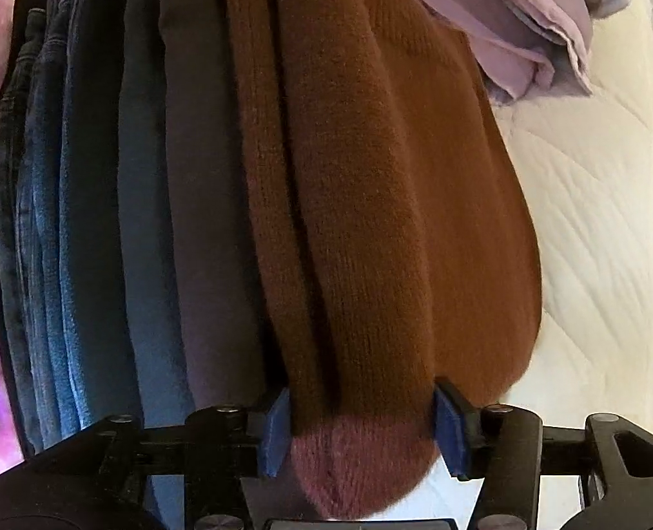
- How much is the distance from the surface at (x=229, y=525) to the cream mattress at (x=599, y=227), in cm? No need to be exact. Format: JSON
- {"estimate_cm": 46}
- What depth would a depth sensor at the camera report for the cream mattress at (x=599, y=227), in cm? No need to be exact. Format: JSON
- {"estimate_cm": 41}
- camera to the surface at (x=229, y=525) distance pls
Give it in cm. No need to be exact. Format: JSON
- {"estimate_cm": 6}
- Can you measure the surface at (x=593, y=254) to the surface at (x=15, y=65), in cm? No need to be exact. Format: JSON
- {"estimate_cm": 50}
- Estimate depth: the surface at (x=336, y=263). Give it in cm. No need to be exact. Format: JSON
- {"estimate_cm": 11}
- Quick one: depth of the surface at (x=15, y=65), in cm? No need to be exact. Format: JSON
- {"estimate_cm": 25}
